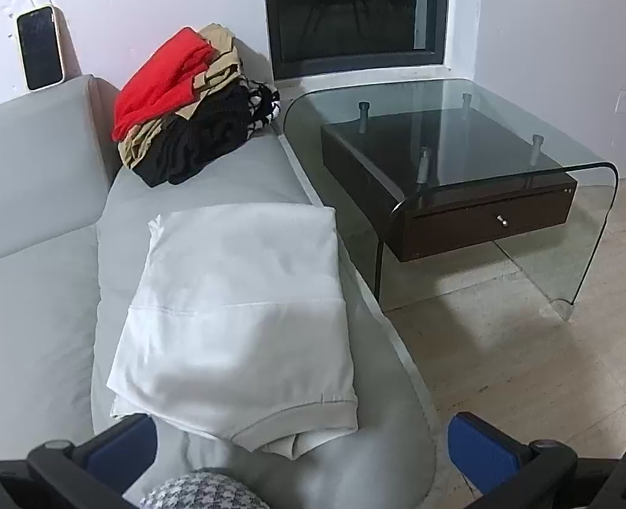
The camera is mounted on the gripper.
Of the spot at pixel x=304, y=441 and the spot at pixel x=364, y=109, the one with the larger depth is the spot at pixel x=364, y=109.
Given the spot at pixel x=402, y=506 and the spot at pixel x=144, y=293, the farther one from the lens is the spot at pixel x=144, y=293.
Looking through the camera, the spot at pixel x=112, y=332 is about 48.8 centimetres away.
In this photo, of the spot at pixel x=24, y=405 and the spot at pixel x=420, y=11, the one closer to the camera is the spot at pixel x=24, y=405.
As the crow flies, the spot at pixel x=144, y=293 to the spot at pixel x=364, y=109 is 64.2 centimetres.
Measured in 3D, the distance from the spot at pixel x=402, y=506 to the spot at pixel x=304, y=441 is 9.5 centimetres.
